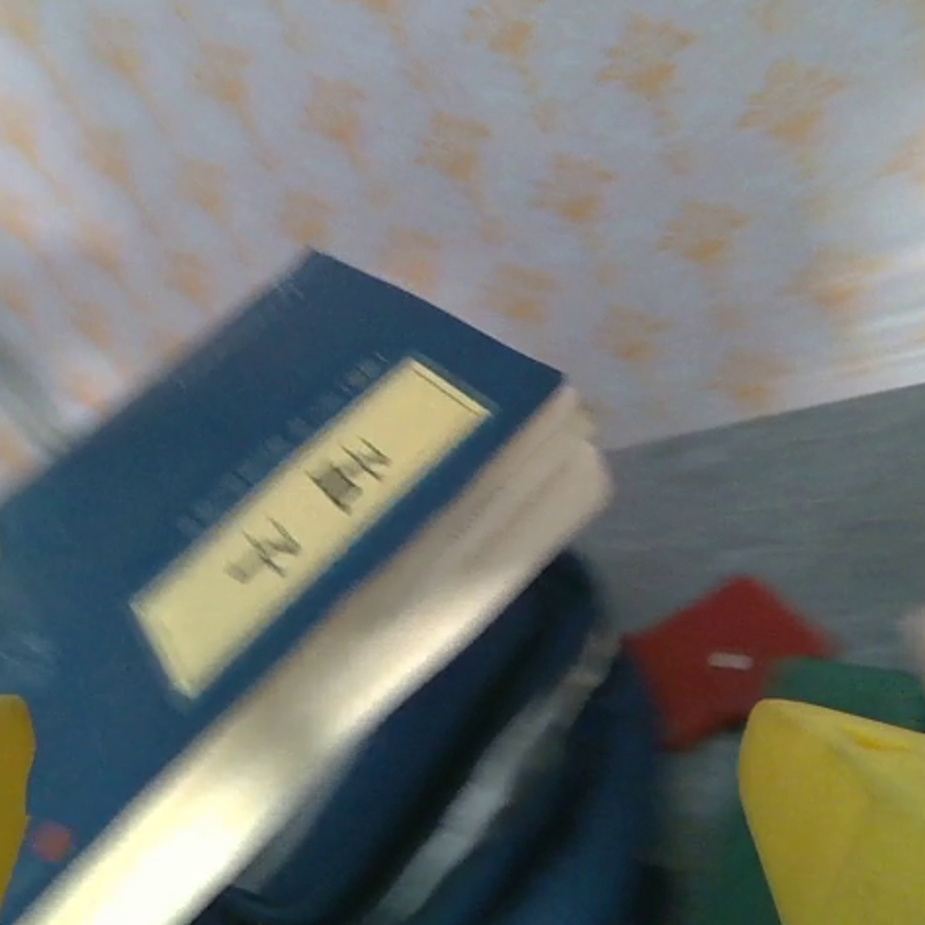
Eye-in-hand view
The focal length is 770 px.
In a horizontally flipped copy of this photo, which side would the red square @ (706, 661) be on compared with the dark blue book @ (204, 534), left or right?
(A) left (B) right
A
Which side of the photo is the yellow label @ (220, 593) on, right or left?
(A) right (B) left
B
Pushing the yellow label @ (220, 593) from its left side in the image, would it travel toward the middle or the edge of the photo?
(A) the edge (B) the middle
B
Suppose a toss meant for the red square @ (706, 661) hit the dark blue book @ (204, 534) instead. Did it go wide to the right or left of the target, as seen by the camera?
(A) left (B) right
A
